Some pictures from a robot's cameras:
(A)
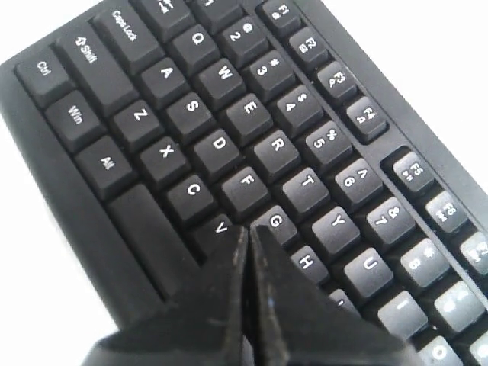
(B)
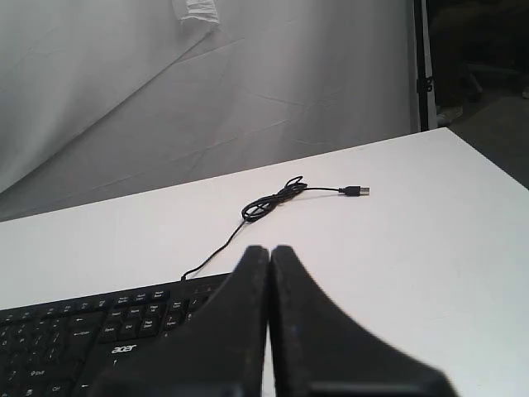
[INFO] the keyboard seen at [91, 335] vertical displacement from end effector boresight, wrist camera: down: 19.4 cm
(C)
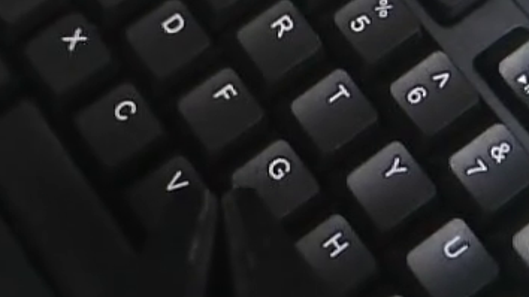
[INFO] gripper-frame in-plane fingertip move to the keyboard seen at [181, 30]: left: 0.7 cm, then up: 2.8 cm
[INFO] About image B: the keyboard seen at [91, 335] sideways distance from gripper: left: 15.9 cm
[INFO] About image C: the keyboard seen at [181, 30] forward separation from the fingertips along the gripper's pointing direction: 4.8 cm
